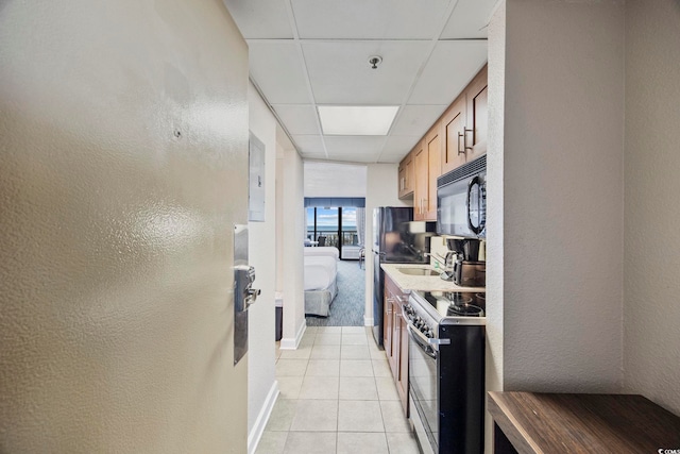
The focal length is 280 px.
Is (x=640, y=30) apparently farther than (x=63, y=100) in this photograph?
Yes

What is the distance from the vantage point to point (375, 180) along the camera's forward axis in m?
3.72

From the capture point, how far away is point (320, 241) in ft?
32.7

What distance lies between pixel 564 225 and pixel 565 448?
71 centimetres

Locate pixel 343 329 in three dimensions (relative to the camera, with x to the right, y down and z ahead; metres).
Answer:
(0.05, 1.34, 3.64)

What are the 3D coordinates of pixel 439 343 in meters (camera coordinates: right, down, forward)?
(0.45, 0.53, 1.26)

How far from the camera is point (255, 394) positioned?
69.5 inches

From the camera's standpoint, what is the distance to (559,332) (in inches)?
41.3

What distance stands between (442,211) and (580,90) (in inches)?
39.3

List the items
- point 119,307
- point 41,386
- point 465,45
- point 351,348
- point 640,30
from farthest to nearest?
point 351,348 → point 465,45 → point 640,30 → point 119,307 → point 41,386

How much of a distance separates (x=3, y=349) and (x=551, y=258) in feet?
4.59

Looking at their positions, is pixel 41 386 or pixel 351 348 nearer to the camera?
pixel 41 386

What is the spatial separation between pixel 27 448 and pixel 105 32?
0.62m

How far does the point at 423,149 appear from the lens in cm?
254

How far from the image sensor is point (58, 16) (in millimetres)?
397

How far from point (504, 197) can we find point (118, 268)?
1.18m

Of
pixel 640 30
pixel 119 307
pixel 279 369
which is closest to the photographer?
pixel 119 307

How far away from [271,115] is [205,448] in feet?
6.39

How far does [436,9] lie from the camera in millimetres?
1082

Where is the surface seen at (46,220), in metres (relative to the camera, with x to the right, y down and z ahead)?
(-0.41, -0.01, 0.39)

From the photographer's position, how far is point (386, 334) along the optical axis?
2807 mm

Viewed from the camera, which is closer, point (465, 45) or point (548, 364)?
point (548, 364)

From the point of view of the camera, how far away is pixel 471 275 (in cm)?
192
